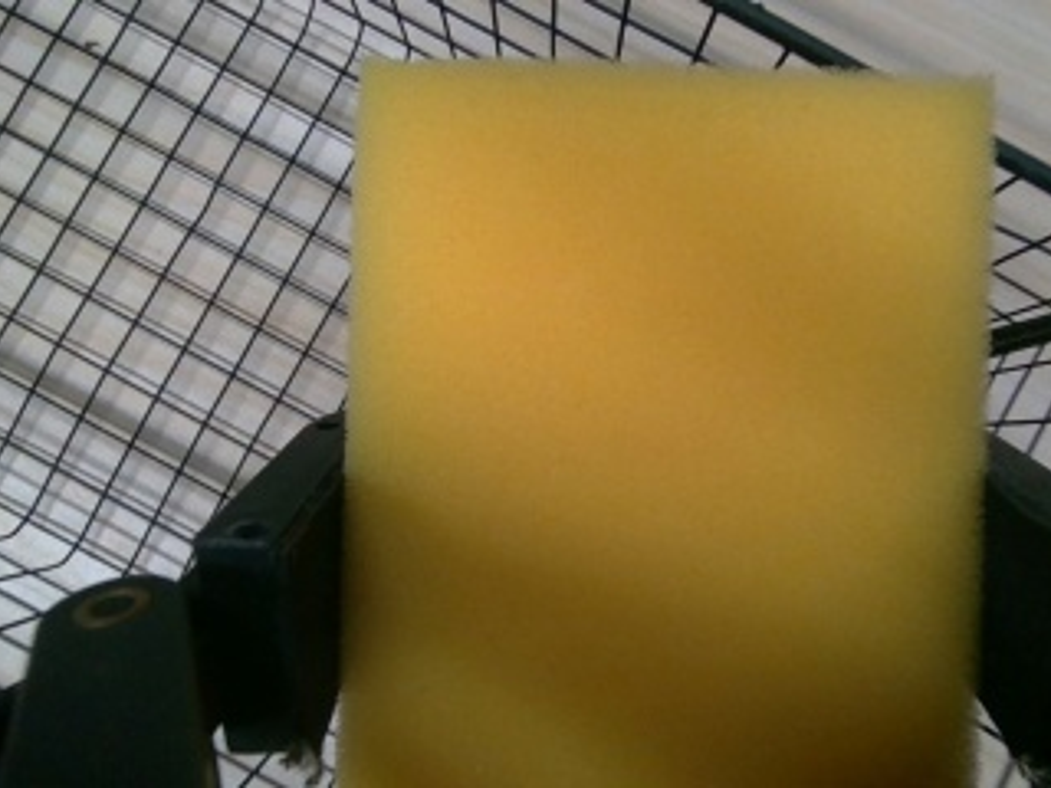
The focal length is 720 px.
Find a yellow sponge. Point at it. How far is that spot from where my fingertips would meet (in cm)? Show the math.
Where the fingertips would meet: at (623, 435), depth ≈ 11.2 cm
Yellow sponge: at (668, 320), depth ≈ 7.2 cm
Forward = object depth - fingertip depth = 7.2 - 11.2 = -4.0 cm
Right of the fingertips ≈ 0.1 cm
Down from the fingertips ≈ -1.4 cm
Distance = sqrt(forward^2 + right^2 + down^2) = sqrt((-4.0)^2 + 0.1^2 + (-1.4)^2) = 4.2 cm
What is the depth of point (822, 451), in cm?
7.2
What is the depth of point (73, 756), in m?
0.05
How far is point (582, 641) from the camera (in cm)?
7.3
